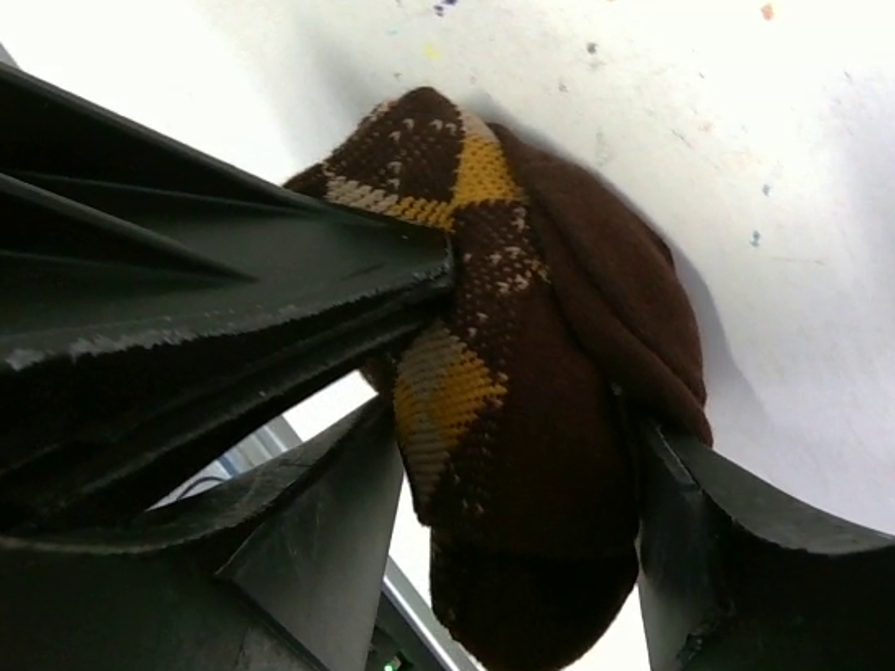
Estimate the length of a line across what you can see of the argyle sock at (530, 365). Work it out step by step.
Real span ~ 11.4 cm
Endpoints: (435, 90), (617, 613)
Span in pixels = sqrt((617 - 435)**2 + (613 - 90)**2) = 554 px
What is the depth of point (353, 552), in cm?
10.6
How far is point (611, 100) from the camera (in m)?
0.12
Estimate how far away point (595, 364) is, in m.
0.12
